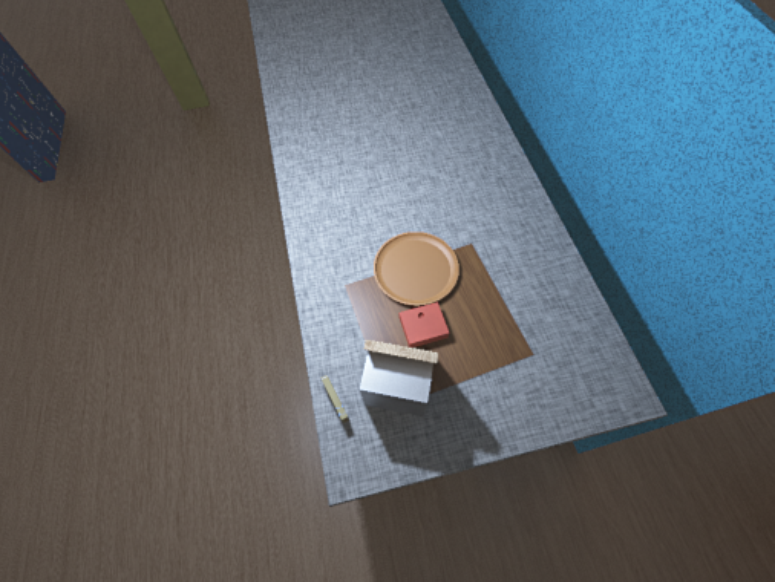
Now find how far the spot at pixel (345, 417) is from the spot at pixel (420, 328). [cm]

21.4 centimeters

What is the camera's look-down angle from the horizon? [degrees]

63°

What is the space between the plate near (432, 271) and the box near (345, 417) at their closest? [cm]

20.0 centimeters

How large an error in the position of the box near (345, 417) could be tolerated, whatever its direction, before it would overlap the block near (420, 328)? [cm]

16.1 centimeters

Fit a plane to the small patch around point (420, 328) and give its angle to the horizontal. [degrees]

0°

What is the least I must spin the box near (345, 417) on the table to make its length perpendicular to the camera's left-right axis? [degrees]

27°

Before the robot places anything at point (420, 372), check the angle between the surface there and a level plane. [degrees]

0°

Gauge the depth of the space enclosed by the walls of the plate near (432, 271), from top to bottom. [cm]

1.0 centimeters

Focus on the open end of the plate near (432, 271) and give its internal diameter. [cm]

17.0 centimeters

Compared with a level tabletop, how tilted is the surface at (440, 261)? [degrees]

2°

